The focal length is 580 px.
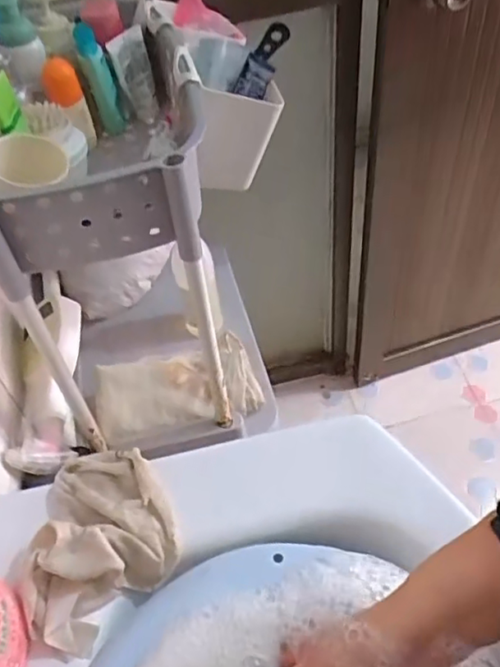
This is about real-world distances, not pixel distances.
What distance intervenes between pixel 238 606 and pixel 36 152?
1.353 ft

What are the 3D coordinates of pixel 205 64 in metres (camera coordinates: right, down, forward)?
(-0.050, -0.305, 0.662)

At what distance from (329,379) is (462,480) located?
405mm

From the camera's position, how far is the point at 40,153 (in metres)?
0.52

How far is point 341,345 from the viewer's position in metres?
1.51

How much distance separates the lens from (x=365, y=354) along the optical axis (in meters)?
1.48

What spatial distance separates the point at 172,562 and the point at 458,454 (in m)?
1.11

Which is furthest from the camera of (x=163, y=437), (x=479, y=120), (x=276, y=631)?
(x=479, y=120)

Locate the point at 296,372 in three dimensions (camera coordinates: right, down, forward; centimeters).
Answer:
(12.5, 10.3, 155.2)

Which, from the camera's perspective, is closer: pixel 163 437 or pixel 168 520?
pixel 168 520

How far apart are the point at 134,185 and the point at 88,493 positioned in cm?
26.7

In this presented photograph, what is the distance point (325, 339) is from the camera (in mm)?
1483

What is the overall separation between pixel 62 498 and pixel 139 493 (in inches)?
2.48

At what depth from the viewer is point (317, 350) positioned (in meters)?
1.51

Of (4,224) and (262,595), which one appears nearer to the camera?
(262,595)

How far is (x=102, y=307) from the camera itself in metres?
0.99

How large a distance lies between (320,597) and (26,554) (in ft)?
0.74

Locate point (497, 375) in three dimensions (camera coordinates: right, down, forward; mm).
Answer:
(636, 108, 1495)

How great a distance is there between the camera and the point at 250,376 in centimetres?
86.1

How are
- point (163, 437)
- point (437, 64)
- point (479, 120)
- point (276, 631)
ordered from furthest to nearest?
1. point (479, 120)
2. point (437, 64)
3. point (163, 437)
4. point (276, 631)

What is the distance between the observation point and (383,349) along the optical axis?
1485mm

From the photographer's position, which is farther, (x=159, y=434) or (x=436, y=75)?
(x=436, y=75)

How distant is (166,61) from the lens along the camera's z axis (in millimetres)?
696
